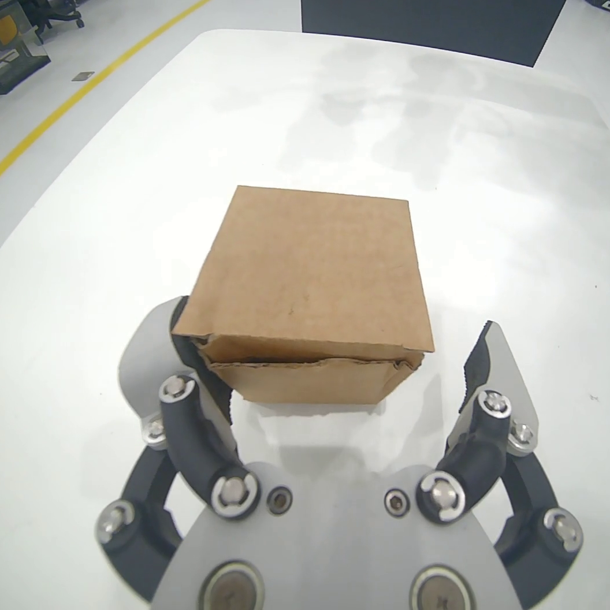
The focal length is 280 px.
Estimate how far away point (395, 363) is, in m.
0.096
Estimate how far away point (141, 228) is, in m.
0.218
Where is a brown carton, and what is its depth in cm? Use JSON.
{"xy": [307, 283], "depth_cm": 9.6}
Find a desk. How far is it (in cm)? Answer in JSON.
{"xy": [497, 173], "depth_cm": 26.7}
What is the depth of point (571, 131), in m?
0.312
